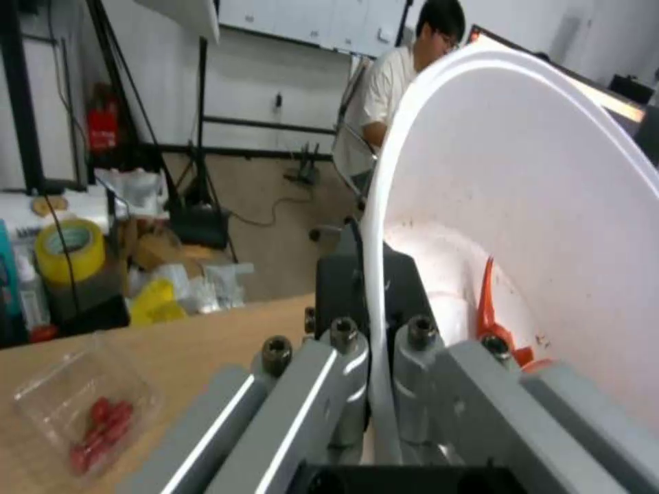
Is point column 252, row 208 more distant from the camera than 3.9 m? True or false? -> false
Tell me how far into the scene point column 203, row 219 sits, measured from the camera. [m] -> 2.14 m
Which is the closer of the two, point column 87, row 58 or point column 66, row 466? -> point column 66, row 466
Not the pixel distance, the real one: how far is point column 252, row 208 from point column 203, row 219? [m] -> 0.56 m
Estimate depth: point column 52, row 284. [m] -> 0.74 m
Is point column 128, row 245 or is point column 88, row 425 the farther one from the camera? -> point column 128, row 245
What is the distance between point column 88, row 425 and point column 52, row 284, measured point to point? [m] -> 0.44 m
